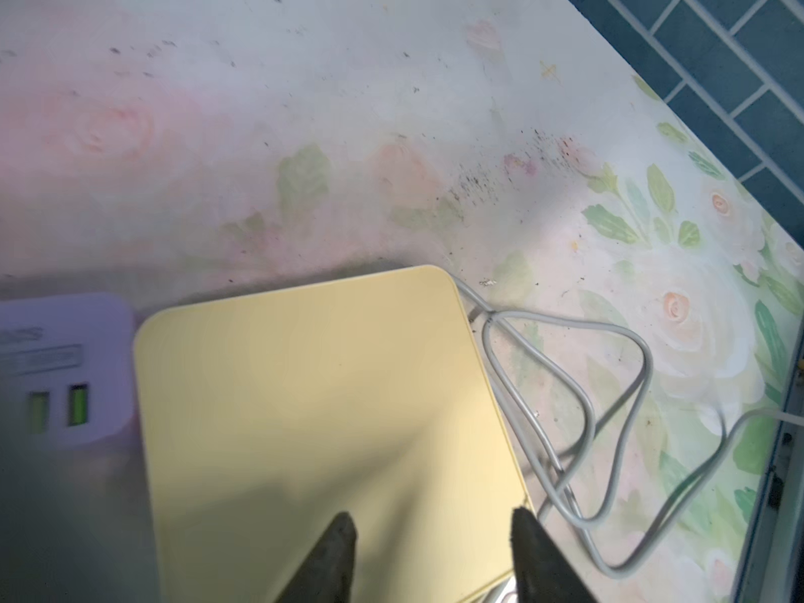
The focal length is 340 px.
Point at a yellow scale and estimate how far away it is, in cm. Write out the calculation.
Position in the image: (317, 403)
Edges: (148, 473), (503, 426)
Size in the image = √((503 - 148)² + (473 - 426)²) = 358 px
Physical size ≈ 12.2 cm
Depth = focal length × physical size / size in the image = 340 × 12.2 / 358 = 11.6 cm
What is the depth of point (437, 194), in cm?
21.8
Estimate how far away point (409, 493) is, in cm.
12.1
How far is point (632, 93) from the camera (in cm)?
34.2
